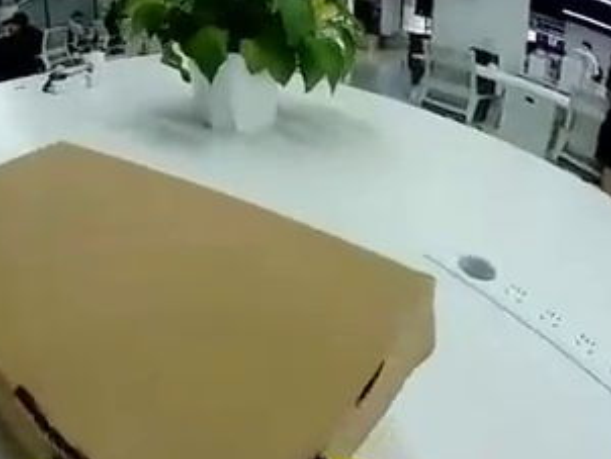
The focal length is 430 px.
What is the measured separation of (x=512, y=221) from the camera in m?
0.495

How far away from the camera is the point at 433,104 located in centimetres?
319.1

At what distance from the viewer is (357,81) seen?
16.789 feet

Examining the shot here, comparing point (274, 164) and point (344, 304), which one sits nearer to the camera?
point (344, 304)

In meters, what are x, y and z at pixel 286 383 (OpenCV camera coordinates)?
(-0.004, 0.044, 0.118)

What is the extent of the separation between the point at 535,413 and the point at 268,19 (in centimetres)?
54.9

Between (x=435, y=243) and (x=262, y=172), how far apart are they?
223mm

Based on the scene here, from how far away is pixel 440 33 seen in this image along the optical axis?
4.978m

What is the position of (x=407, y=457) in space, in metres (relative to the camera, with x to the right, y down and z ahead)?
(0.062, 0.117, 0.202)

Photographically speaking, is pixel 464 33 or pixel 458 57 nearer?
pixel 458 57

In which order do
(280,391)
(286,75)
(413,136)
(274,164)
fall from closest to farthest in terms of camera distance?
(280,391) → (274,164) → (286,75) → (413,136)

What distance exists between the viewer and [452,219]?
47.0 centimetres

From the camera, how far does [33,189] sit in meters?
0.211

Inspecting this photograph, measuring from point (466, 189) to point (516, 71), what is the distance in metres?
5.081

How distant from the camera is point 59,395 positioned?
0.325 ft

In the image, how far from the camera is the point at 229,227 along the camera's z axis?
190 millimetres

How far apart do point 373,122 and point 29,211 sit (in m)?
0.709

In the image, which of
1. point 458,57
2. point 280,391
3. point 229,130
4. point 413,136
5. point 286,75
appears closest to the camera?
point 280,391

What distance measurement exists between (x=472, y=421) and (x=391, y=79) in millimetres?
5037

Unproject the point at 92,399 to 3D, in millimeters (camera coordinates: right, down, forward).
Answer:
(-57, 47, 100)

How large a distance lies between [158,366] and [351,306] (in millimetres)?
72

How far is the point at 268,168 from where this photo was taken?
0.530 m

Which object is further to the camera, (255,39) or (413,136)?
(413,136)
